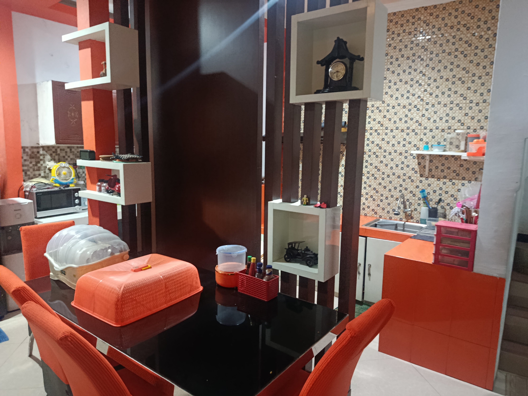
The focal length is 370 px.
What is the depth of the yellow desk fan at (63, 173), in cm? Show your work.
Edge pixels: (50, 180), (76, 180)
Actual size ≈ 30.3 cm
Size in pixels = 76 - 50 = 26 px
Distance from the camera = focal length * actual size / size in pixels = 370 * 30.3 / 26 = 431.2 cm
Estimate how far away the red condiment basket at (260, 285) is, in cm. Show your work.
Edge pixels: (238, 283), (278, 288)
Actual size ≈ 24.4 cm
Size in pixels = sqrt((278 - 238)^2 + (288 - 283)^2) = 40 px
Distance from the camera = focal length * actual size / size in pixels = 370 * 24.4 / 40 = 225.7 cm
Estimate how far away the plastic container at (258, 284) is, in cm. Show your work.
Edge pixels: (237, 283), (278, 288)
Actual size ≈ 24.6 cm
Size in pixels = sqrt((278 - 237)^2 + (288 - 283)^2) = 41 px
Distance from the camera = focal length * actual size / size in pixels = 370 * 24.6 / 41 = 222.0 cm
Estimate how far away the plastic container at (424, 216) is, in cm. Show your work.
Edge pixels: (424, 206), (423, 224)
Actual size ≈ 19.6 cm
Size in pixels = sqrt((424 - 423)^2 + (224 - 206)^2) = 18 px
Distance from the camera = focal length * actual size / size in pixels = 370 * 19.6 / 18 = 402.9 cm
